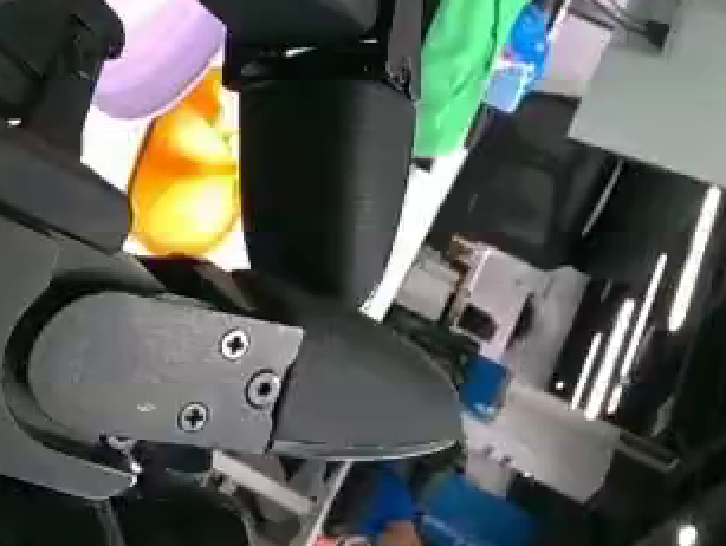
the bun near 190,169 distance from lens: 0.46 m
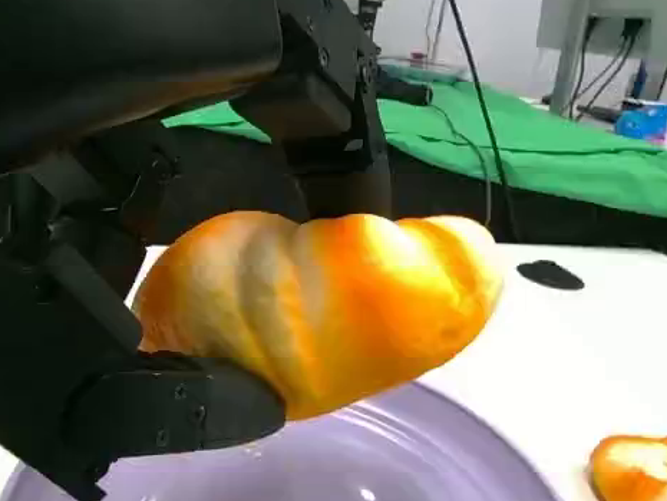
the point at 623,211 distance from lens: 0.62 m
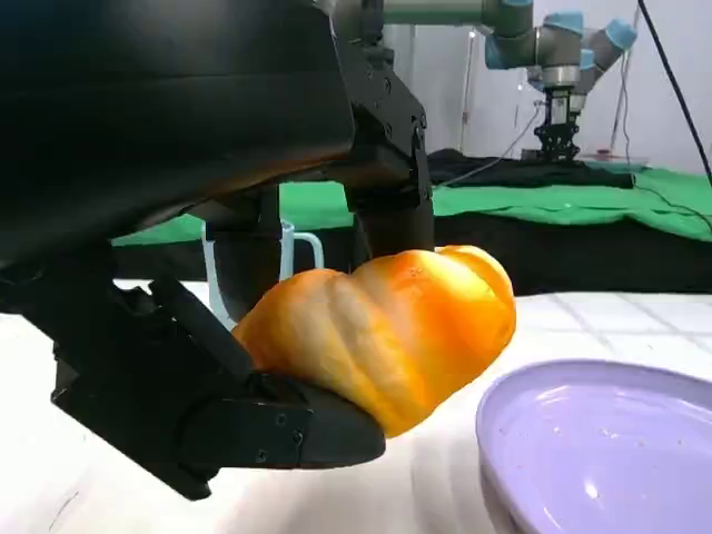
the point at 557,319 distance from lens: 0.45 m
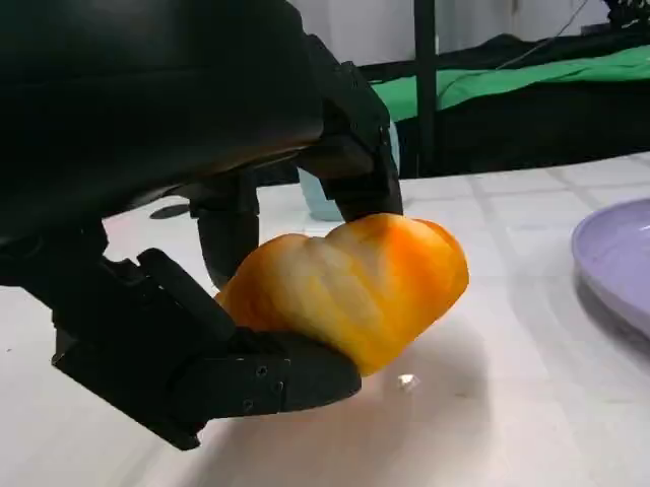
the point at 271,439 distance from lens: 0.17 m
